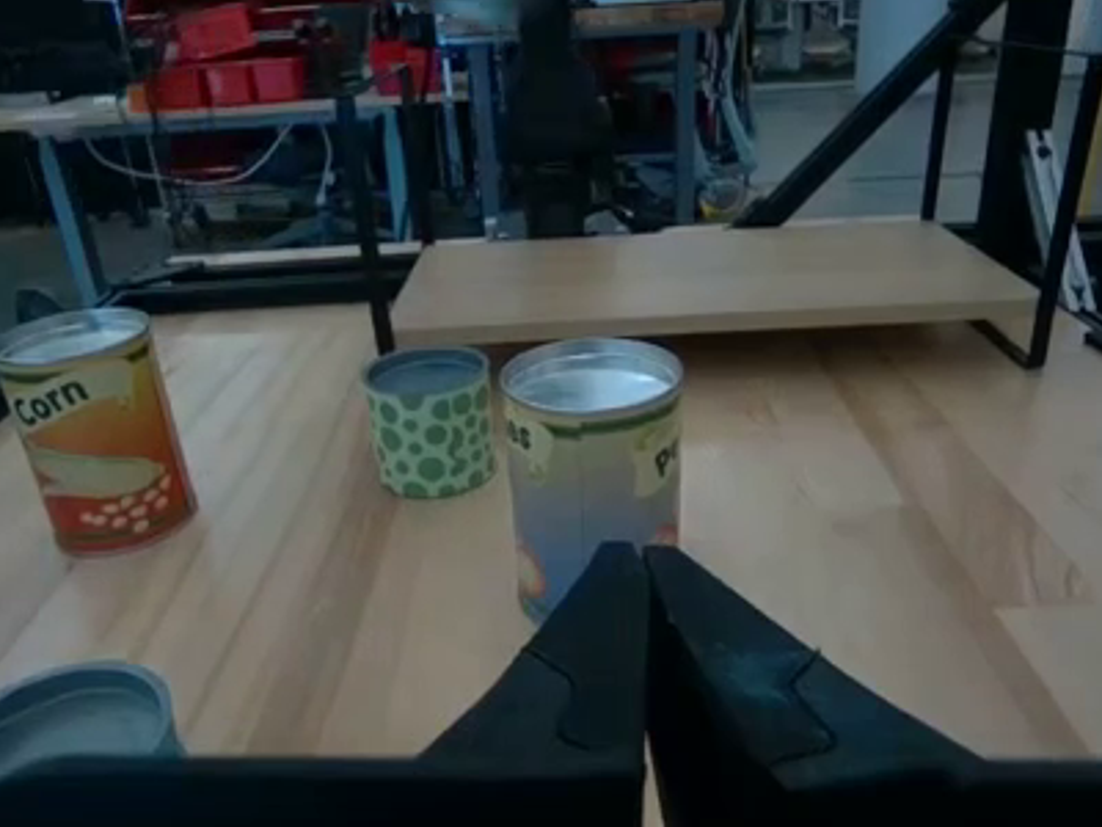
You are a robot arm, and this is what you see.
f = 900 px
Measure the corn can seen at (92, 431) for me, longest side. Measure in m.
about 0.117 metres
Camera distance of the green-dotted can seen at (428, 420) (m)?
about 0.440 metres
Let me know the depth of the corn can seen at (92, 431). Measure in m.
about 0.401 metres
